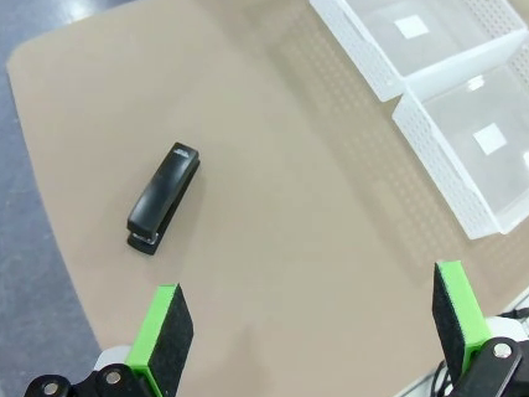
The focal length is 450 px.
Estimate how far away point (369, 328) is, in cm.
46.5
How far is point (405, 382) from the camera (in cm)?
44.5
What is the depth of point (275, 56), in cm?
58.7
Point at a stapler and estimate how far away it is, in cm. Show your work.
Location: (165, 197)
Edge pixels: (134, 248), (186, 147)
Apparent size = √((186 - 134)² + (248 - 147)²) = 114 px
True size ≈ 12.0 cm
Distance = focal length · true size / apparent size = 450 · 12.0 / 114 = 47.4 cm
